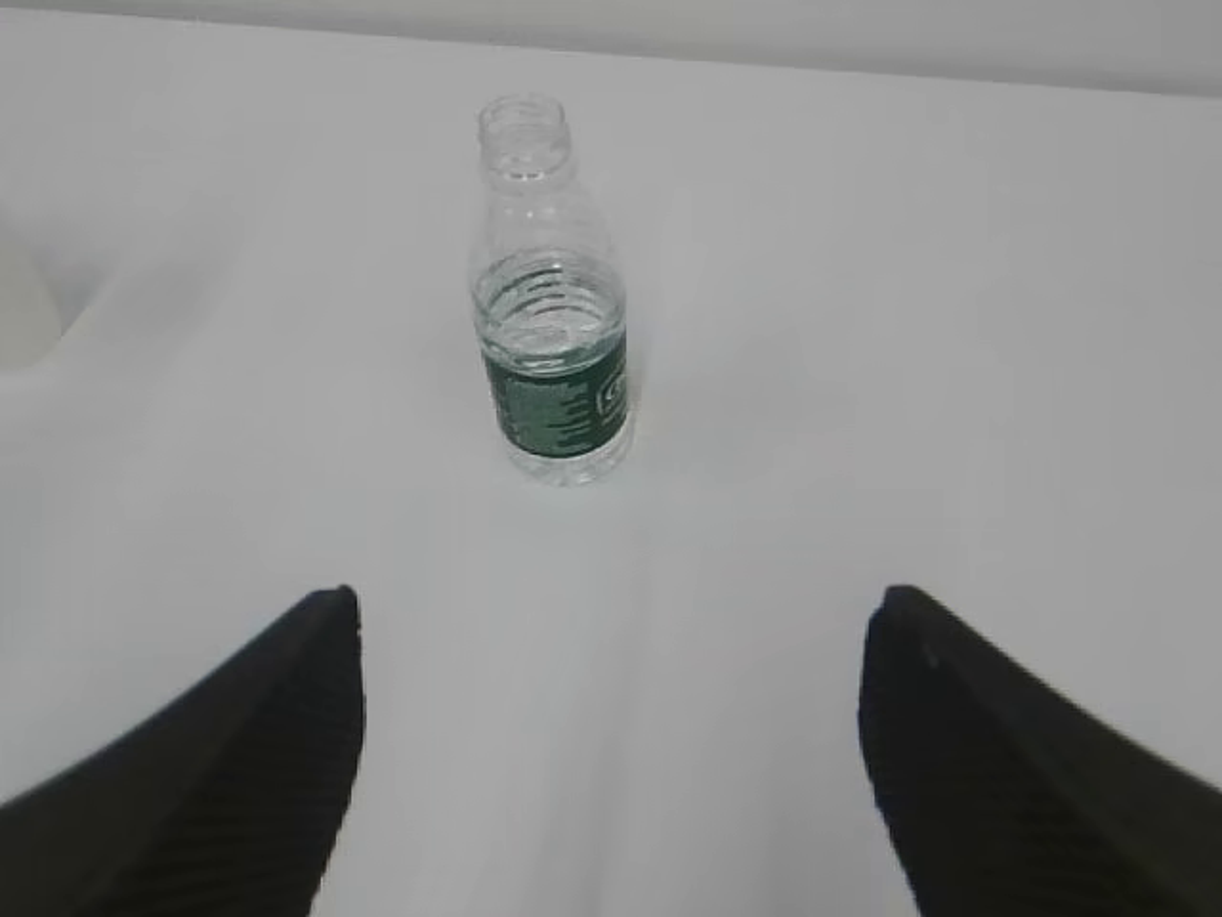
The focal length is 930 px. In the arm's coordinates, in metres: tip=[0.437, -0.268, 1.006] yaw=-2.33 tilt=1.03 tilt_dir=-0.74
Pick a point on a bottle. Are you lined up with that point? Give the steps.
Bottle: at (550, 302)
Where the gripper would land if lowered vertically: (617, 902)
Offset right in the image: about -0.020 m
Offset up in the image: about 0.187 m
Image right, in the arm's axes = (cos(yaw), sin(yaw)) = (cos(-2.33), sin(-2.33)) = (-0.688, -0.725)
Image up, in the arm's axes = (-sin(yaw), cos(yaw)) = (0.725, -0.688)
Move = offset right * image right + offset up * image up = -0.020 * (-0.688, -0.725) + 0.187 * (0.725, -0.688) = (0.149, -0.114) m
Target = tip + move = (0.437, -0.268) + (0.149, -0.114) = (0.586, -0.382) m
Distance to move = sqrt(0.149^2 + (-0.114)^2) = 0.188 m
Lined up (within 0.02 m)? 0.188 >= 0.02, so no
